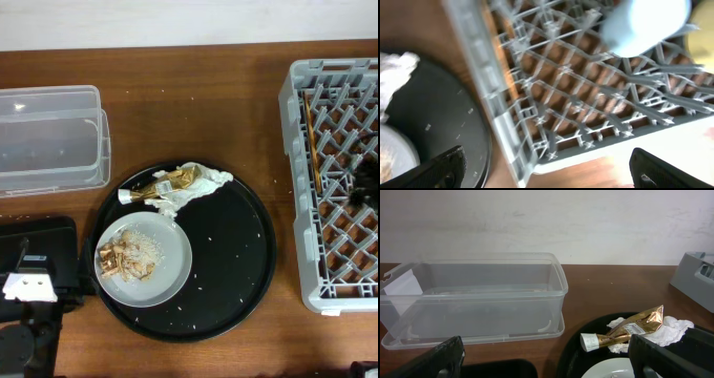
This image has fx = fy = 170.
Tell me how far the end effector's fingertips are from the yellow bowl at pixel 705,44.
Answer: Roughly 264 mm.
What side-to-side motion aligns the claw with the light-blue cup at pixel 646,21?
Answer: Right 101 mm.
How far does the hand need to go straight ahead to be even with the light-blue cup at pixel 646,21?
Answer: Roughly 113 mm.
